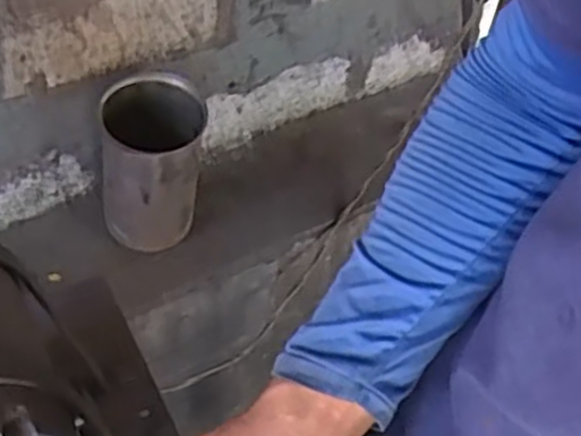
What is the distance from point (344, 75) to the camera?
1241mm

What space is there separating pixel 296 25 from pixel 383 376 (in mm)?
783

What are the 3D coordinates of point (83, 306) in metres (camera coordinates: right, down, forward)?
(-0.177, 0.075, 0.666)

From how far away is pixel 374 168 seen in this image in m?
1.15

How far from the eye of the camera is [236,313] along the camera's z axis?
1.15 m

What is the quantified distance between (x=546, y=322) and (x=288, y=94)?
2.948ft

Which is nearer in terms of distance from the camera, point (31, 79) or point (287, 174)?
point (31, 79)

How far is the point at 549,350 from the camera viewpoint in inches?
13.16

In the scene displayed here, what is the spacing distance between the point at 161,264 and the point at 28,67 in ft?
1.01

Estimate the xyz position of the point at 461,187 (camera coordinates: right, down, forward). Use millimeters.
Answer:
(90, -16, 420)

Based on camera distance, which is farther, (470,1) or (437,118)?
(470,1)

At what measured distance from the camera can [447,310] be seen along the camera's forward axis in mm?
415

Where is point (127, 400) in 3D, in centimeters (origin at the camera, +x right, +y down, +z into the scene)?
(-13.0, 14.5, 62.1)

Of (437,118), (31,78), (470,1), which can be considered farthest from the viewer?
(470,1)

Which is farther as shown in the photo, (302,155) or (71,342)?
(302,155)

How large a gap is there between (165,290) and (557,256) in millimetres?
765

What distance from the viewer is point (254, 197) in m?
1.14

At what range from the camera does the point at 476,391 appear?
1.285ft

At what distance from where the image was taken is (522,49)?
1.304 feet

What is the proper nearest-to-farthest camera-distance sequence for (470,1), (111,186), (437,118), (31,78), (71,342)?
(437,118) → (71,342) → (31,78) → (111,186) → (470,1)

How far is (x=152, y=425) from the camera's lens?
610mm

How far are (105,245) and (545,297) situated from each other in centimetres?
81.0

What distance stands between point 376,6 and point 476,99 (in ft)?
2.61
